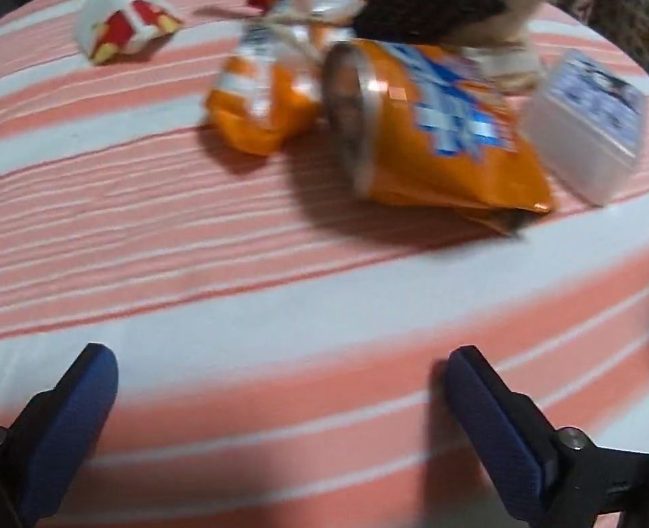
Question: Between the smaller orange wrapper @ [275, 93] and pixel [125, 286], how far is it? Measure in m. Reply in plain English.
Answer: The direct distance between pixel [125, 286] and the smaller orange wrapper @ [275, 93] works out to 0.087 m.

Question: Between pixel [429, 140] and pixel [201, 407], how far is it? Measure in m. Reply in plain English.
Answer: The direct distance between pixel [201, 407] and pixel [429, 140] works out to 0.096 m.

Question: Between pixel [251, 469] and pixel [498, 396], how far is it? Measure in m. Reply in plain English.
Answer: The direct distance between pixel [498, 396] and pixel [251, 469] works out to 0.065 m.

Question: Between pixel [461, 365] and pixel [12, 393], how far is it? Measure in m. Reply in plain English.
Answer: The direct distance between pixel [12, 393] and pixel [461, 365] works out to 0.135 m.

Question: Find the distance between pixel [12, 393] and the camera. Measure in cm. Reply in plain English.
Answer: The camera is separated from pixel [12, 393] by 9.9 cm.

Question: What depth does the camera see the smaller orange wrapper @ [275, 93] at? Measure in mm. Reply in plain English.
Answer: In camera coordinates, the smaller orange wrapper @ [275, 93] has a depth of 143 mm.

